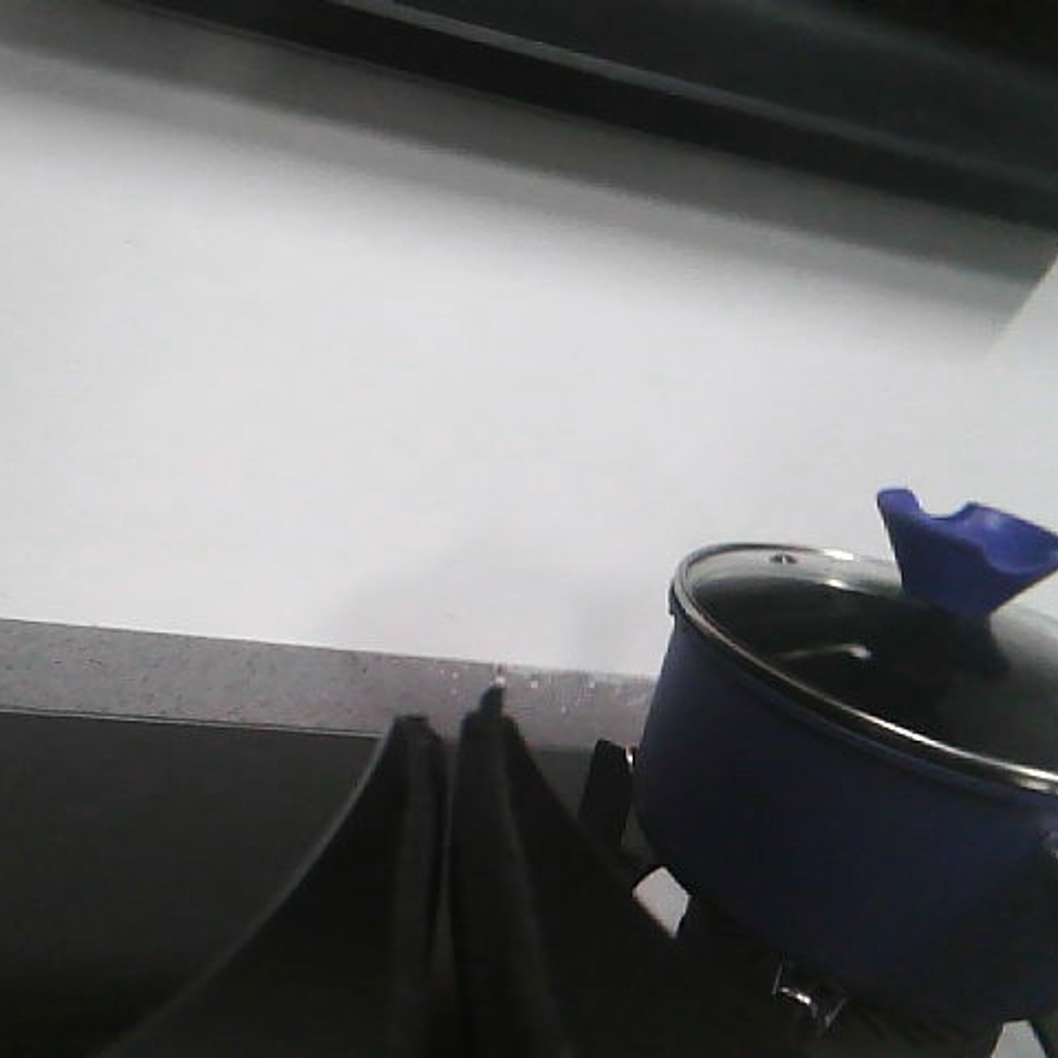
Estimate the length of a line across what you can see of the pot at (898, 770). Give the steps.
Actual span: about 15.7 cm
Edges: (897, 490), (897, 1008)
Span in pixels = 1008 - 490 = 518 px
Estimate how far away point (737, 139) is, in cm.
49.6
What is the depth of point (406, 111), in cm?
52.3
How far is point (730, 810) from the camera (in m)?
0.335
